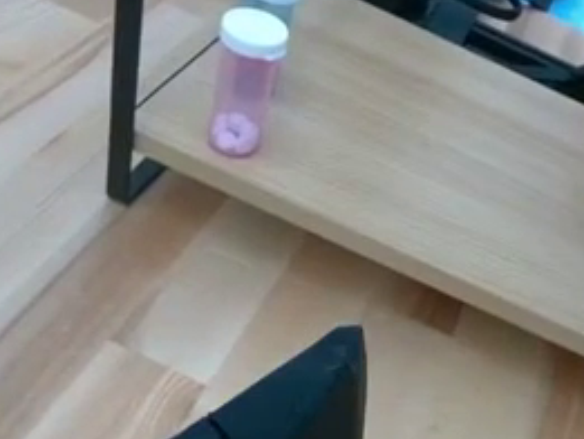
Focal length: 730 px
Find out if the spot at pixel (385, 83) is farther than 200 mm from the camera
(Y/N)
Y
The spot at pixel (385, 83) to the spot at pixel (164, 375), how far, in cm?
19.7 cm
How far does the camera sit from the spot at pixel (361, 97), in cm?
38.8 cm
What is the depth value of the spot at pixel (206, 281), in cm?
34.0 cm
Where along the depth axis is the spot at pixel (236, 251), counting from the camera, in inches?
14.0 in
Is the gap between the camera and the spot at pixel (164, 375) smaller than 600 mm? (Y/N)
Y
